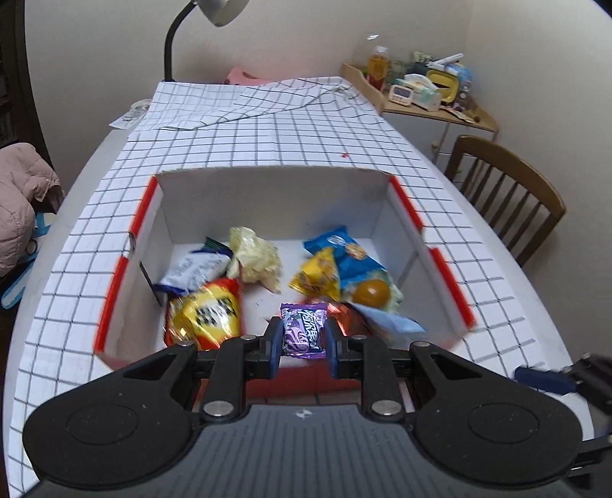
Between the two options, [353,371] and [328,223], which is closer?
[353,371]

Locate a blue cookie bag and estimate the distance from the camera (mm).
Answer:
(353, 258), 316 mm

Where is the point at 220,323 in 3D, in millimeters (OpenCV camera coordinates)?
(-67, 55, 220)

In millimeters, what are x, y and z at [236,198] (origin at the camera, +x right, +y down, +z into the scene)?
(-77, -65, 317)

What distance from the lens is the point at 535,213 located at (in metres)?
0.713

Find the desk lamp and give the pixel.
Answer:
[222, 9]

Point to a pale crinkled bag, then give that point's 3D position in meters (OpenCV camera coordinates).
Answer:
[254, 258], at (-0.050, 0.004, 0.293)

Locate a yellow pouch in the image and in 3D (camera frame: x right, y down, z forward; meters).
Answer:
(318,276), at (0.015, 0.021, 0.288)

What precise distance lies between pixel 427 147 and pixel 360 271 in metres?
0.807

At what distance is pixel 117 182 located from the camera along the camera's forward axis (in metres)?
0.435

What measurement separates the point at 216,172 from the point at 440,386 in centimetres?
28.9

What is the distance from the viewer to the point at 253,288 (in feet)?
1.038

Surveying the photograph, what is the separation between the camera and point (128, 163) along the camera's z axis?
482 mm

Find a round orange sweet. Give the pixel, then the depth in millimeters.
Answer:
(371, 292), 296 millimeters

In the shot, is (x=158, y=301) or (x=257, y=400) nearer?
(x=257, y=400)

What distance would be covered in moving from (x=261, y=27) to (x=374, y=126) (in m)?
0.565

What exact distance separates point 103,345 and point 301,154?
0.489 metres

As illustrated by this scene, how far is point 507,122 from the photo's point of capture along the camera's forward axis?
2.801ft

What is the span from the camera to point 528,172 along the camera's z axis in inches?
26.89

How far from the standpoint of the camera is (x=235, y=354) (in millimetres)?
86

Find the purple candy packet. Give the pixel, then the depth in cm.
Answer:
(304, 329), 14.2 cm

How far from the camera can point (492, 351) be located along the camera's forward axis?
284 mm
